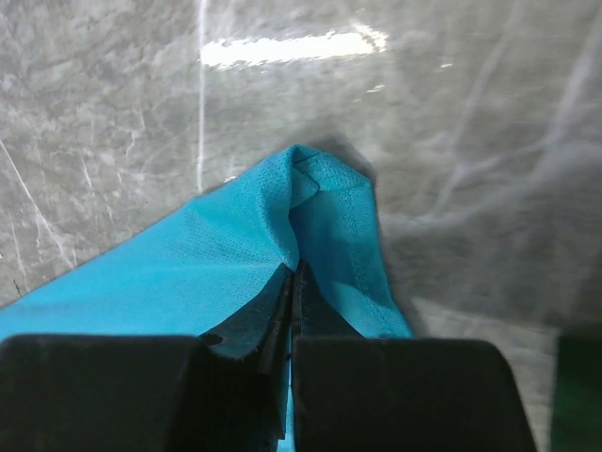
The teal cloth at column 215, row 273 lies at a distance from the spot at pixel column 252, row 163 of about 2.5 in.
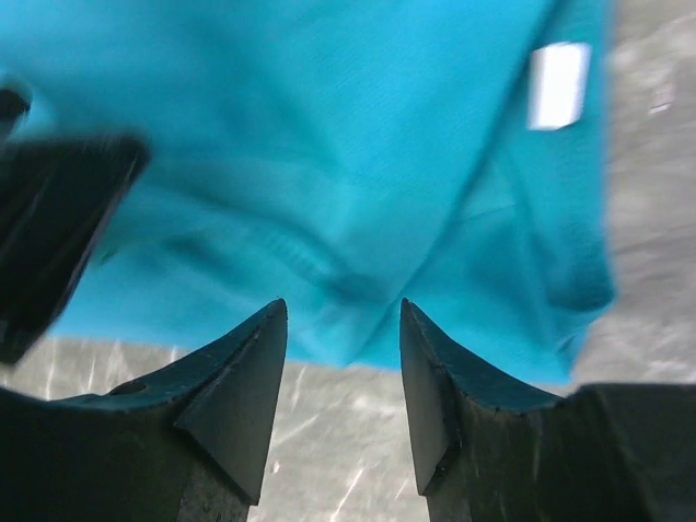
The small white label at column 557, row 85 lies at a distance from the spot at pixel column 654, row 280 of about 3.4 in.
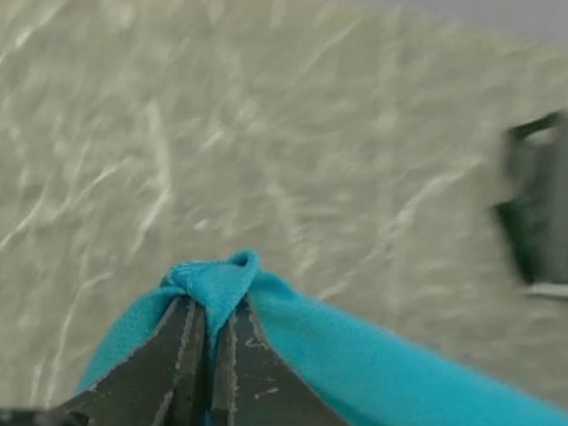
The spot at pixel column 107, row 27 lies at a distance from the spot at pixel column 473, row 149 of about 17.4 in.
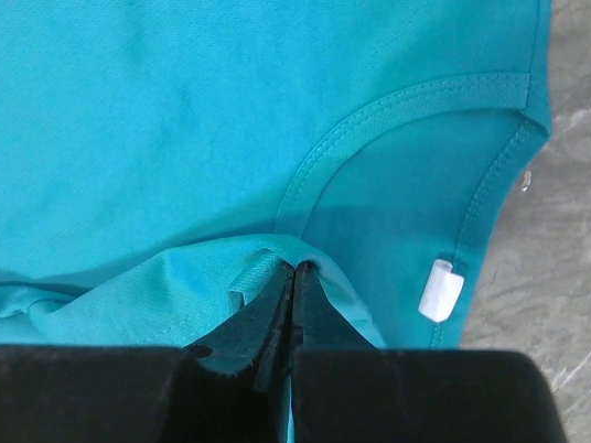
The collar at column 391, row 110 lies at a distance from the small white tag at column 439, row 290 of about 3.2 in.
